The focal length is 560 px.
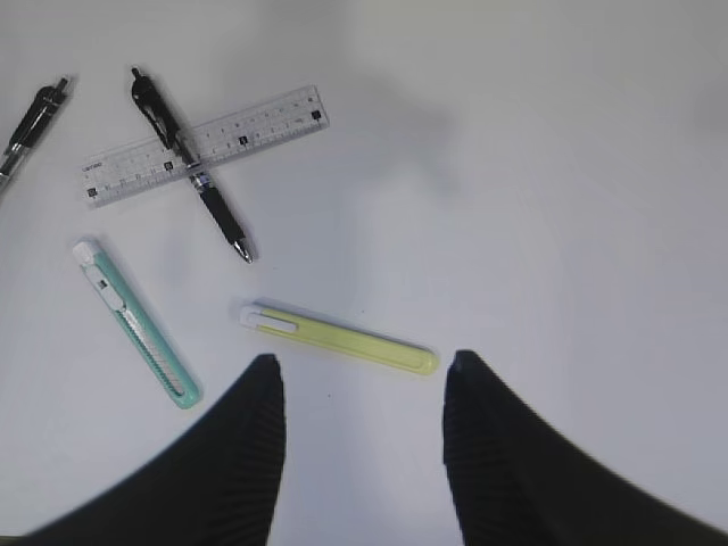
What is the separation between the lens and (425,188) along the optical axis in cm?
35.8

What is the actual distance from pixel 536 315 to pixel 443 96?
15.2 cm

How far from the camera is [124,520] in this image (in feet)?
0.208

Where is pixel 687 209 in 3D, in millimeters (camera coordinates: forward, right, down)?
(347, 198, -26)

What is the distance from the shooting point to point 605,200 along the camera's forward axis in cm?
35.1

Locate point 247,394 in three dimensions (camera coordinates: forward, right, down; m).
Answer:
(0.097, -0.020, 0.025)

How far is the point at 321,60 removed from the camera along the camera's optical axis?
363mm

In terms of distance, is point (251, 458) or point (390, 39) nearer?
point (251, 458)

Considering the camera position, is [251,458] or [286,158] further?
[286,158]

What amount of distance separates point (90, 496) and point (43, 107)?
10.20 inches

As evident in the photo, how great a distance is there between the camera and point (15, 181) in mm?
378

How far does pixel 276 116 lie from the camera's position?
363 millimetres

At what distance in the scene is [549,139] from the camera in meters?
0.353

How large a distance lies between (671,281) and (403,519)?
0.226 meters

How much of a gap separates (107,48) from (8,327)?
198 millimetres

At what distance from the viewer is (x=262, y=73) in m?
0.366

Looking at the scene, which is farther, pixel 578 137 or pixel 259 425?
pixel 578 137
